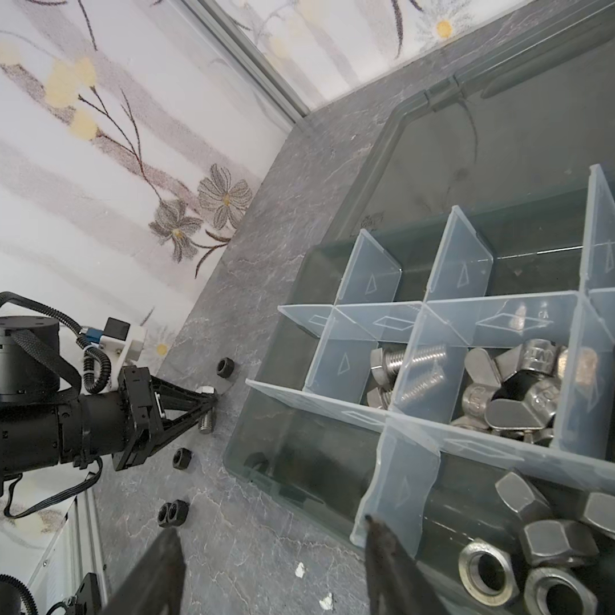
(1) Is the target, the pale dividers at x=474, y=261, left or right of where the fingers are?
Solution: right
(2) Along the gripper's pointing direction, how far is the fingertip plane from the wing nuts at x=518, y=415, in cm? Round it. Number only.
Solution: 9
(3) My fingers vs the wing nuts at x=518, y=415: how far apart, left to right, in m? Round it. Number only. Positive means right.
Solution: +0.12
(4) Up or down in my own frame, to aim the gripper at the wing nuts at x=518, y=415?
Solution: down
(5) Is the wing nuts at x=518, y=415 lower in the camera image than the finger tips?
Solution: no
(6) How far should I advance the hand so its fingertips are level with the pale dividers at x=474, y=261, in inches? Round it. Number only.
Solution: 7
